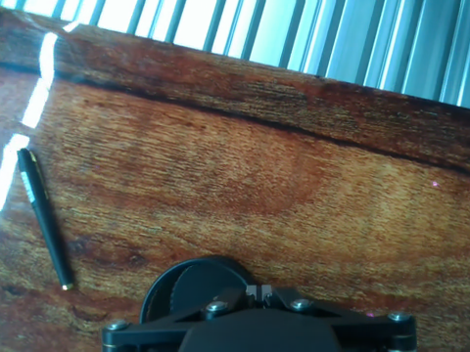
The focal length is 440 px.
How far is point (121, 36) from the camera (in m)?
0.45
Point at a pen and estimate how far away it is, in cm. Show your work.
Position in the image: (27, 164)
Endpoints: (22, 148), (68, 288)
Size in the image = √((68 − 22)² + (288 − 148)²) = 147 px
True size ≈ 14.0 cm
Distance from the camera = focal length × true size / size in the image = 440 × 14.0 / 147 = 41.9 cm
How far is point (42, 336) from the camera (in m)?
0.41
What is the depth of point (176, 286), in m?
0.39
